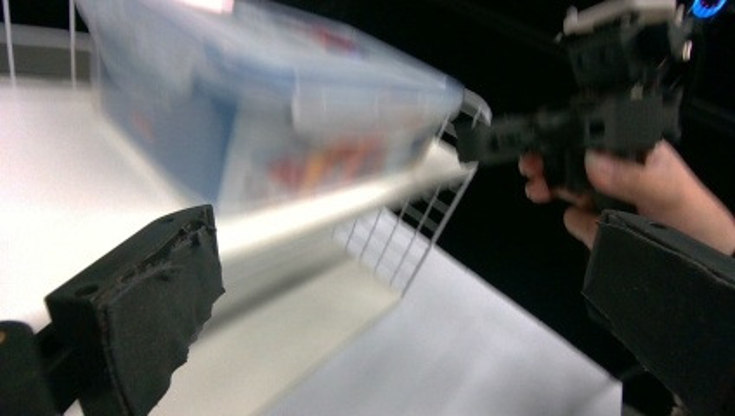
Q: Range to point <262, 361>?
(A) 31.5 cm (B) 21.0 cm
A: (A) 31.5 cm
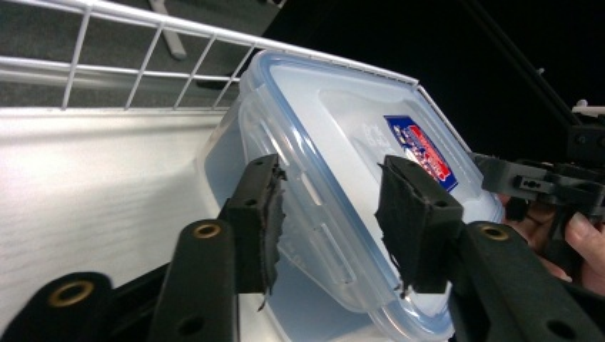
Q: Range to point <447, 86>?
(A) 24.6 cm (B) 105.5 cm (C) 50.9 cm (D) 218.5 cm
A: (B) 105.5 cm
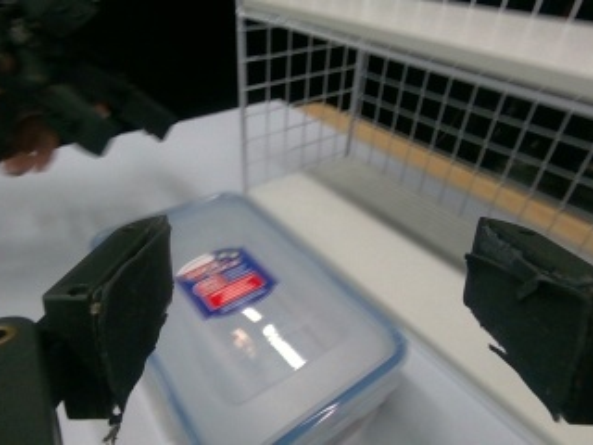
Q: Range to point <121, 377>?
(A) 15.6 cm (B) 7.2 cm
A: (B) 7.2 cm
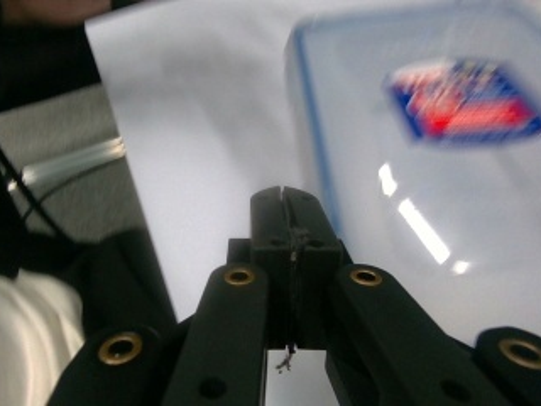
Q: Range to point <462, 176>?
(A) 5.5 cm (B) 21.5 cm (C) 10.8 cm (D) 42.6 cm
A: (B) 21.5 cm
